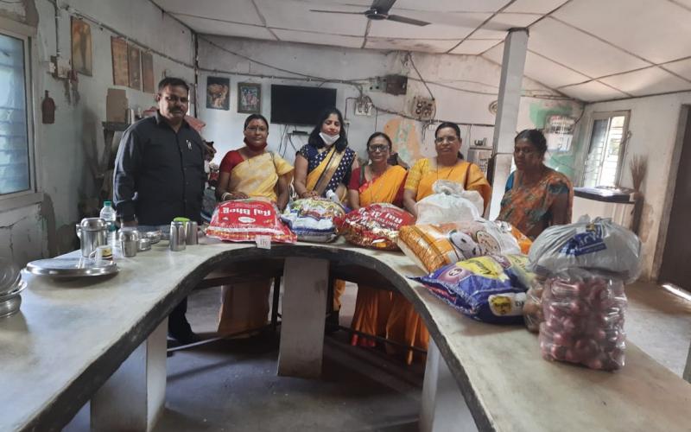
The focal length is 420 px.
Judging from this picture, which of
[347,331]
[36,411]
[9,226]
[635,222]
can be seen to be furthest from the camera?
[635,222]

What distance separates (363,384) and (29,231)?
2.31m

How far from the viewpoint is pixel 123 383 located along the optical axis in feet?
6.52

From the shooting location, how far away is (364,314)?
307 centimetres

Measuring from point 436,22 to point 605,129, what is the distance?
327cm

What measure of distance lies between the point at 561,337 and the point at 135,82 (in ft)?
13.5

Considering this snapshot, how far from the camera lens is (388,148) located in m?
2.82

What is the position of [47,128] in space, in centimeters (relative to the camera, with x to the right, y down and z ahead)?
(-194, -57, 274)

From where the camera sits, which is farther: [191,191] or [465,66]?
[465,66]

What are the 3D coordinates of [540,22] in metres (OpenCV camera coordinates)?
(1.89, -1.88, 4.10)

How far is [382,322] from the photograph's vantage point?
3047 mm

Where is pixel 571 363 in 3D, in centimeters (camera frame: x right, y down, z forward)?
(55, 36, 103)

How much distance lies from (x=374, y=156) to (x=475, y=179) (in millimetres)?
663

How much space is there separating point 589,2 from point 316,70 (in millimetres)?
3583

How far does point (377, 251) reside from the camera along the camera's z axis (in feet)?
6.72

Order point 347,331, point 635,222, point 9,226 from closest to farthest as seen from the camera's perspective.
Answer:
point 9,226 < point 347,331 < point 635,222

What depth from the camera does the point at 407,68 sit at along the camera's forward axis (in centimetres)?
612

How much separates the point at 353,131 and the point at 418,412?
4521 mm

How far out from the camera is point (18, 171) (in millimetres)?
2598

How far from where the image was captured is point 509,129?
4.49 meters

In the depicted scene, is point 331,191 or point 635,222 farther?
point 635,222

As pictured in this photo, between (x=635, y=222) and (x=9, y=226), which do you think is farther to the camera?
(x=635, y=222)

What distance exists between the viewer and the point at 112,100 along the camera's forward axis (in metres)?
3.47
